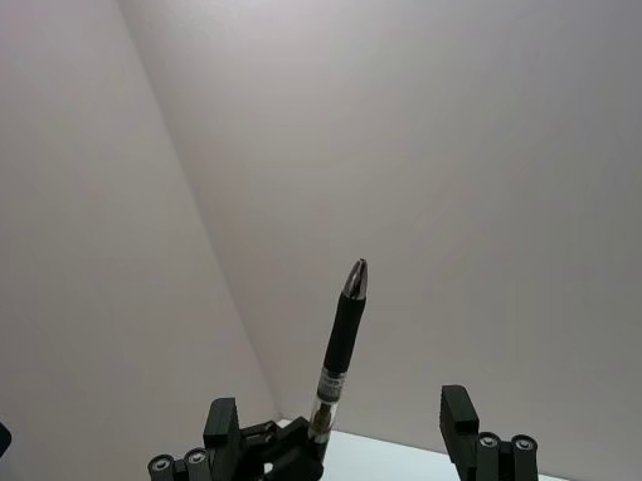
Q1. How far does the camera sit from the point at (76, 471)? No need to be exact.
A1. Approximately 71 cm.

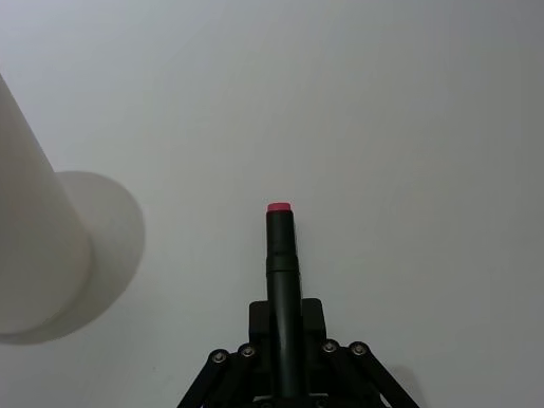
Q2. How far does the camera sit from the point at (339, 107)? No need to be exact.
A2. Approximately 26 cm.

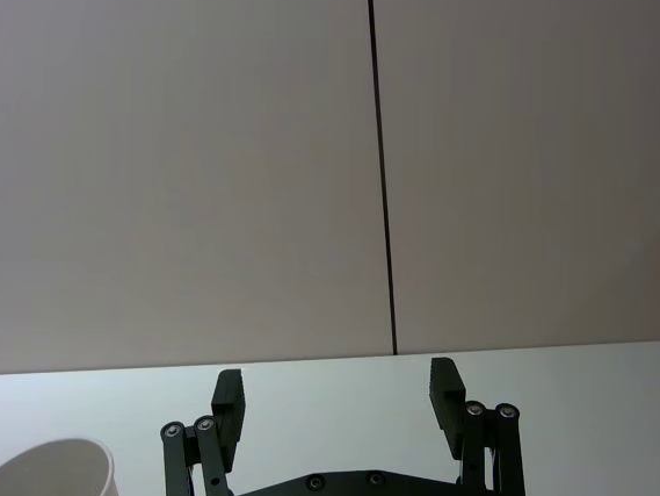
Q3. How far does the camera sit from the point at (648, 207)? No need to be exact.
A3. Approximately 42 cm.

